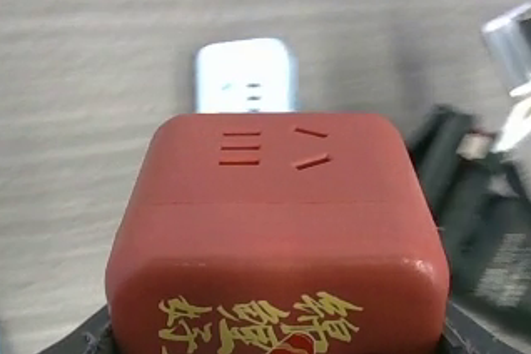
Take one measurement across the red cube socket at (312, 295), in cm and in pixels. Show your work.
Physical size ~ 5.6 cm
Endpoints: (107, 295), (446, 295)
Size in pixels = 446 - 107 = 339 px
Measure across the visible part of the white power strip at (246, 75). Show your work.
Physical size ~ 5.2 cm
Endpoints: (196, 75), (293, 75)
Size in pixels = 293 - 196 = 97 px
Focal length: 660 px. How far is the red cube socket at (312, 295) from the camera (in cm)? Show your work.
Distance from the camera = focal length * physical size / size in pixels = 660 * 5.6 / 339 = 10.9 cm
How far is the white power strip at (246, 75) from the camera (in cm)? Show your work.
Distance from the camera = focal length * physical size / size in pixels = 660 * 5.2 / 97 = 35.4 cm
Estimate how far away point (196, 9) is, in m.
0.355
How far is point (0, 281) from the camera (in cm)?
32.0
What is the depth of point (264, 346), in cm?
11.1
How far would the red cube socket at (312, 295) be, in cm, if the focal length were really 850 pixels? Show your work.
Distance from the camera = focal length * physical size / size in pixels = 850 * 5.6 / 339 = 14.0 cm
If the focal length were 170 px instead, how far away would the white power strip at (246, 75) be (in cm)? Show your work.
Distance from the camera = focal length * physical size / size in pixels = 170 * 5.2 / 97 = 9.1 cm
